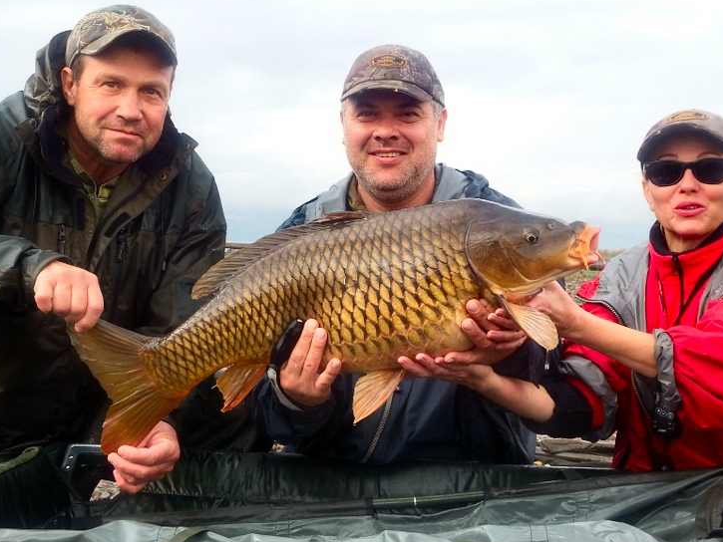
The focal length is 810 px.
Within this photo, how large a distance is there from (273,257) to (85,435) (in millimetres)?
856

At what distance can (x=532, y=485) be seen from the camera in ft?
5.89

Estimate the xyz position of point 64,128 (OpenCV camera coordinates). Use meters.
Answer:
(-0.75, -0.36, 2.04)

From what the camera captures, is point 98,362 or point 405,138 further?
point 405,138

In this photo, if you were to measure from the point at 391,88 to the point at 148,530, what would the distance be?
1.21 metres

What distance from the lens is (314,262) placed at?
1.55 metres

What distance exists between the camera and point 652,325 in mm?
1787

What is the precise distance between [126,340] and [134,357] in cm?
4

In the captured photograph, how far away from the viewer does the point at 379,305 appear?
1501 mm

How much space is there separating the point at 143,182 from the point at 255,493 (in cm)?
82

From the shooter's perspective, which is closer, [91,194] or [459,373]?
[459,373]

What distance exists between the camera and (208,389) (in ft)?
7.07

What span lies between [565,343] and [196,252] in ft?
3.17

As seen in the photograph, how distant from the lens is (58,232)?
1.98 meters

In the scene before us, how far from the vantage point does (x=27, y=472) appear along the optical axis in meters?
1.76

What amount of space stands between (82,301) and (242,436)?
0.77 metres

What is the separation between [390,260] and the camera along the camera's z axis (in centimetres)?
149

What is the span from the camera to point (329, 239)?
5.09ft

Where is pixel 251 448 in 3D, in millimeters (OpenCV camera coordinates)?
(-294, 476, 2181)

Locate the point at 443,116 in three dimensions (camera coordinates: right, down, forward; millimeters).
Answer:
(222, -421, 2202)

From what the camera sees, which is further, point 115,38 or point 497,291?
point 115,38
